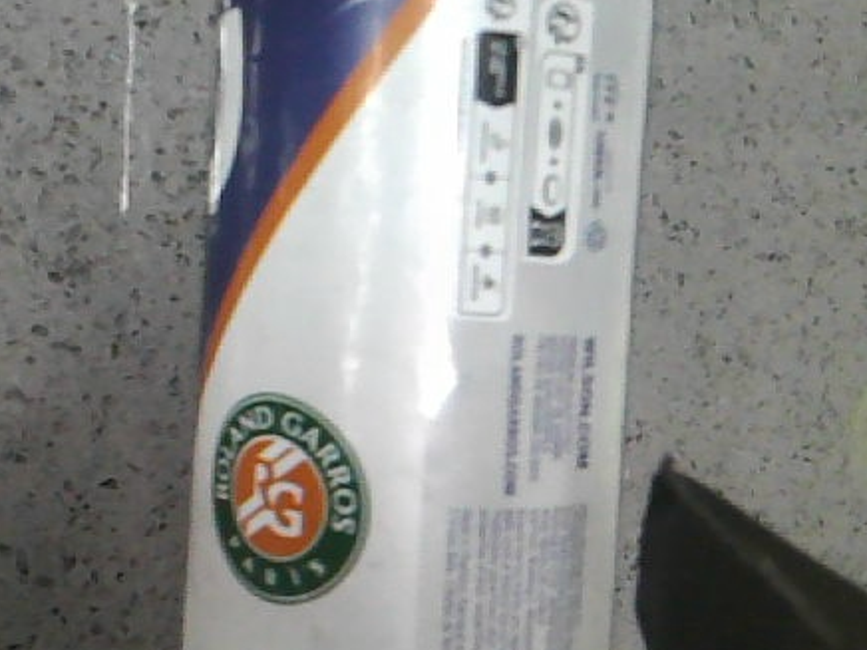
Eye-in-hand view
[request] How much must you move, and which ways, to put your fingers on the can seen at (x=432, y=106)? Give it in inches.
[reply] Right by 0.5 inches / up by 2.0 inches / forward by 0.8 inches
